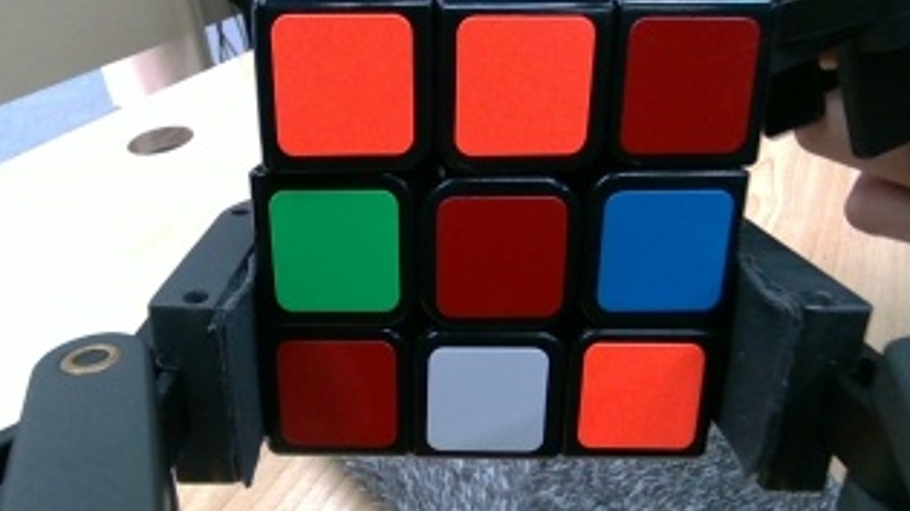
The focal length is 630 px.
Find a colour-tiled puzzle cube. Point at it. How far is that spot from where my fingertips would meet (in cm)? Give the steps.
Where the fingertips would meet: at (463, 269), depth ≈ 11.4 cm
Colour-tiled puzzle cube: at (509, 134), depth ≈ 7.8 cm
Ahead = object depth − fingertip depth = 7.8 − 11.4 = -3.6 cm
Right of the fingertips ≈ 0.3 cm
Down from the fingertips ≈ -1.9 cm
Total distance = √(ahead² + right² + down²) = √((-3.6)² + 0.3² + (-1.9)²) = 4.1 cm
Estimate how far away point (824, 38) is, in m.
0.120
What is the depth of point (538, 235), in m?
0.081
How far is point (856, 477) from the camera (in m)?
0.069
